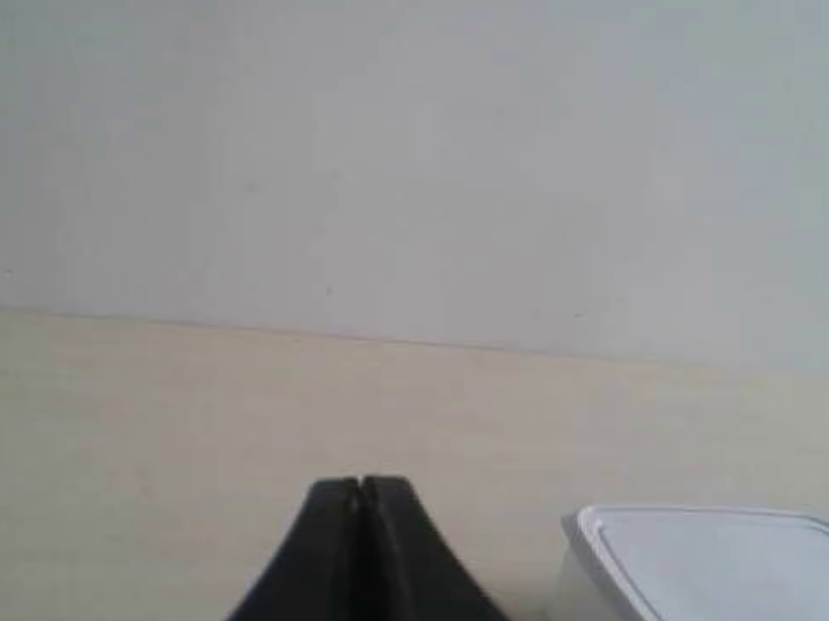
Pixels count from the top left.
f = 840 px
In the wrist camera view, aligning the jaws with the white container at pixel [742, 620] takes a move of 0.176 metres to the right and 0.194 metres down.
The along-axis distance from the fingertips to the white container at pixel [742, 620] works out to 0.214 metres.
